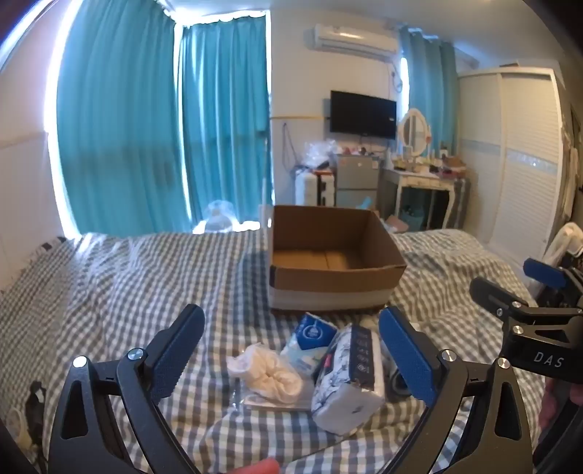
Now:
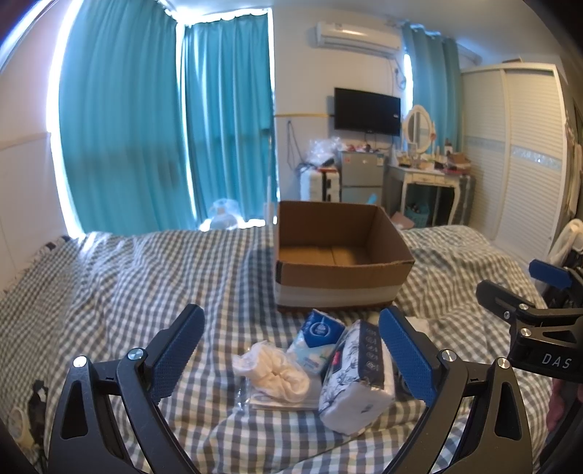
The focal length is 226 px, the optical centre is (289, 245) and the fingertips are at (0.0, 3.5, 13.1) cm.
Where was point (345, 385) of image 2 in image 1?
[336, 386]
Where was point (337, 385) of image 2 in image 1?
[328, 386]
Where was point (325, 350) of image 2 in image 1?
[318, 353]
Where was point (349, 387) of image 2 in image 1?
[340, 389]
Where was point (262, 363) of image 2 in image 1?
[256, 365]
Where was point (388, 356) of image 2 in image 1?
[379, 358]
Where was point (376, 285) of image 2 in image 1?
[368, 289]
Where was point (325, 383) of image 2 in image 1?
[318, 384]
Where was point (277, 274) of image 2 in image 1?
[270, 278]
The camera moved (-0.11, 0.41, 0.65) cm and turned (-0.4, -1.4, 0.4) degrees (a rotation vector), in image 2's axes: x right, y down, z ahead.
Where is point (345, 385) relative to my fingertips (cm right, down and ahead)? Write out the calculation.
Same point in image 1: (336, 386)
Lens distortion: too large to triangulate
Depth by eye ≈ 16.6 cm
Right of the camera ≈ 4.9 cm
Down from the camera ≈ 12.2 cm
Offset = (right, down, depth) − fingertips = (4.9, 12.2, 16.6) − (0.0, 3.5, 13.1) = (4.9, 8.7, 3.5) cm
Between the fingers? no
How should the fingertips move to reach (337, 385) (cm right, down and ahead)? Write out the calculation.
Same point in image 1: (328, 386)
Lens distortion: too large to triangulate
Depth by eye ≈ 17.6 cm
Right of the camera ≈ 4.4 cm
Down from the camera ≈ 12.8 cm
Offset = (right, down, depth) − fingertips = (4.4, 12.8, 17.6) − (0.0, 3.5, 13.1) = (4.4, 9.3, 4.5) cm
Between the fingers? no
